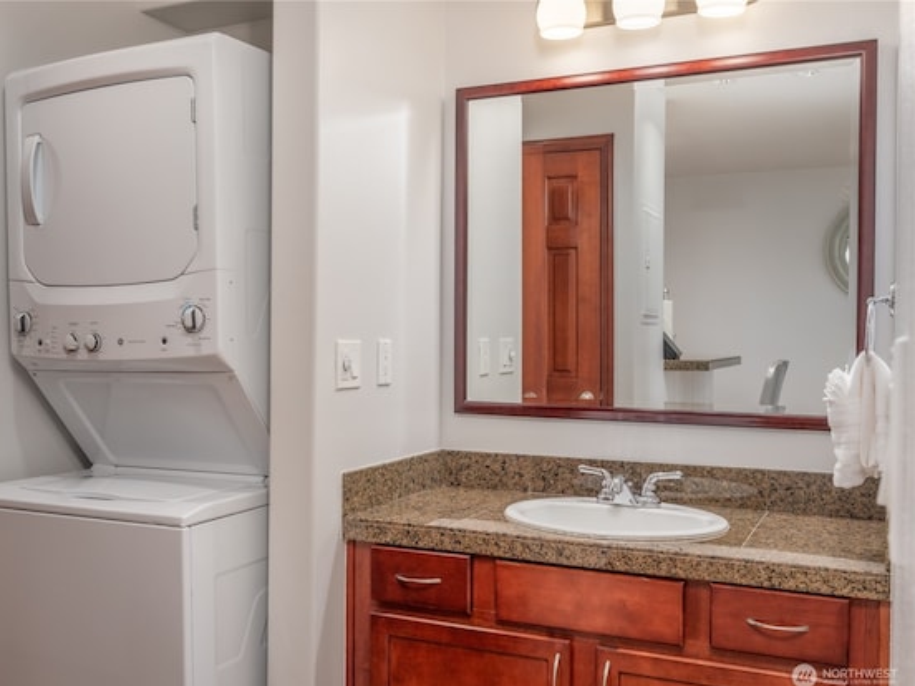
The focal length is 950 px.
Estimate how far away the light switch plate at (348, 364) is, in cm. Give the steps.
Edges: (348, 339), (348, 389)
Actual size ≈ 11.9 cm
Apparent size = 389 - 339 = 50 px
Distance from the camera = focal length × actual size / apparent size = 950 × 11.9 / 50 = 226.1 cm
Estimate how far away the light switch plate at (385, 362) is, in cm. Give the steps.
Edges: (385, 338), (384, 386)
Actual size ≈ 12.2 cm
Apparent size = √((385 - 384)² + (386 - 338)²) = 48 px
Distance from the camera = focal length × actual size / apparent size = 950 × 12.2 / 48 = 241.5 cm
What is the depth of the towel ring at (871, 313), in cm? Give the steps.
Edges: (895, 284), (865, 351)
Actual size ≈ 14.8 cm
Apparent size = √((895 - 865)² + (351 - 284)²) = 73 px
Distance from the camera = focal length × actual size / apparent size = 950 × 14.8 / 73 = 192.6 cm
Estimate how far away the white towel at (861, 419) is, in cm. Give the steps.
Edges: (862, 351), (851, 488)
Actual size ≈ 26.9 cm
Apparent size = √((862 - 851)² + (488 - 351)²) = 137 px
Distance from the camera = focal length × actual size / apparent size = 950 × 26.9 / 137 = 186.5 cm
